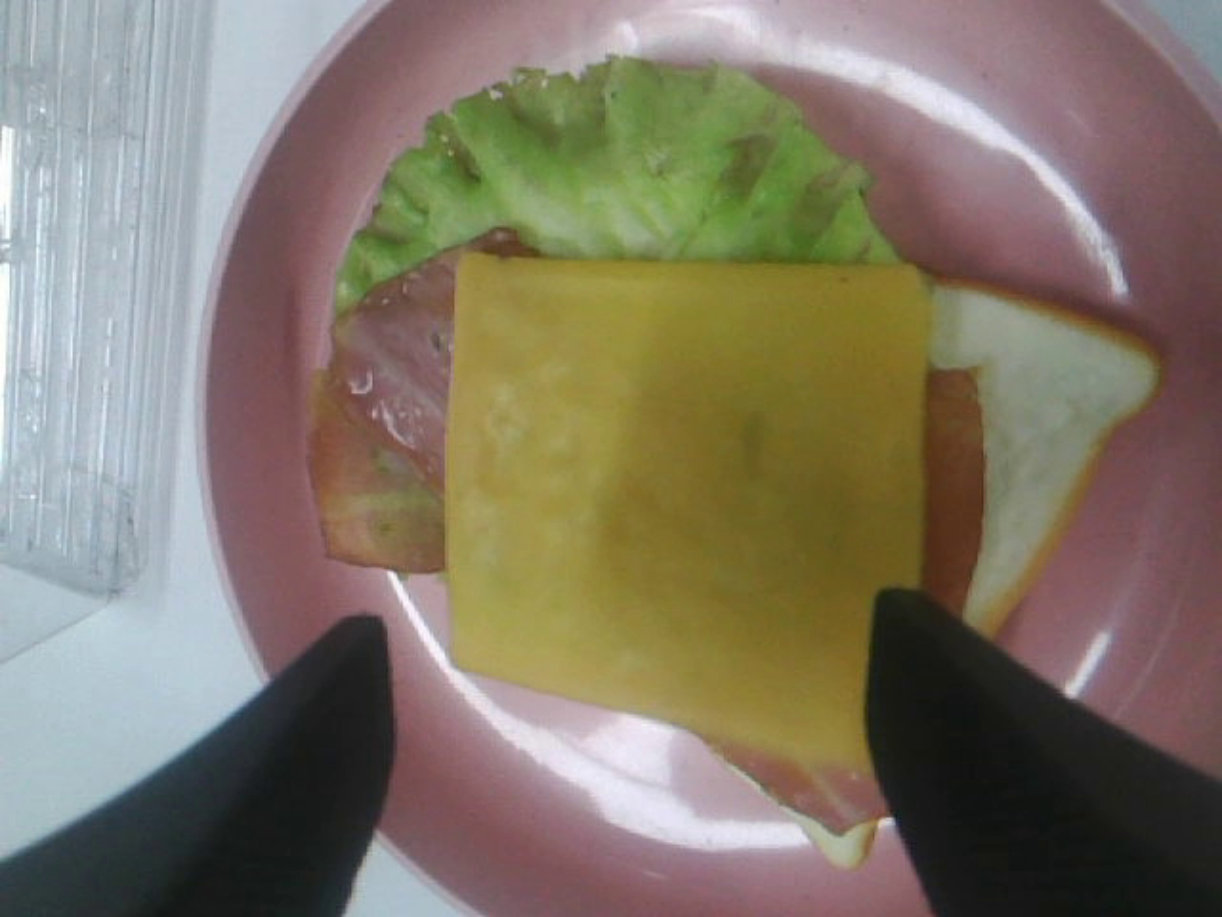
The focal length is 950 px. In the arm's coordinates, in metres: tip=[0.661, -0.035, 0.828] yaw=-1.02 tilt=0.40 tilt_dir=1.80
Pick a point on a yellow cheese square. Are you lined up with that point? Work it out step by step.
Yellow cheese square: pixel (684, 478)
Going straight down, the gripper lands at: (699, 556)
Gap right in the image ≈ -0.004 m
Gap up in the image ≈ 0.013 m
Image right, in the arm's axes = (cos(yaw), sin(yaw)) = (cos(-1.02), sin(-1.02)) = (0.523, -0.852)
Image up, in the arm's axes = (-sin(yaw), cos(yaw)) = (0.852, 0.523)
Move = gap right × image right + gap up × image up = -0.004 × (0.523, -0.852) + 0.013 × (0.852, 0.523) = (0.009, 0.010) m
New position = tip + move = (0.661, -0.035) + (0.009, 0.010) = (0.670, -0.025) m
Distance to move = √(0.009² + 0.010²) = 0.013 m
Lined up (within 0.02 m)? 0.013 < 0.02, so yes
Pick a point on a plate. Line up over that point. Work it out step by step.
Plate: pixel (1041, 151)
Going straight down, the gripper lands at: (699, 556)
Gap right in the image ≈ 0.046 m
Gap up in the image ≈ 0.067 m
Image right, in the arm's axes = (cos(yaw), sin(yaw)) = (cos(-1.02), sin(-1.02)) = (0.523, -0.852)
Image up, in the arm's axes = (-sin(yaw), cos(yaw)) = (0.852, 0.523)
Move = gap right × image right + gap up × image up = 0.046 × (0.523, -0.852) + 0.067 × (0.852, 0.523) = (0.081, -0.004) m
New position = tip + move = (0.661, -0.035) + (0.081, -0.004) = (0.742, -0.039) m
Distance to move = √(0.081² + (-0.004)²) = 0.081 m
Lined up already (within 0.02 m)? 0.081 ≥ 0.02, so no
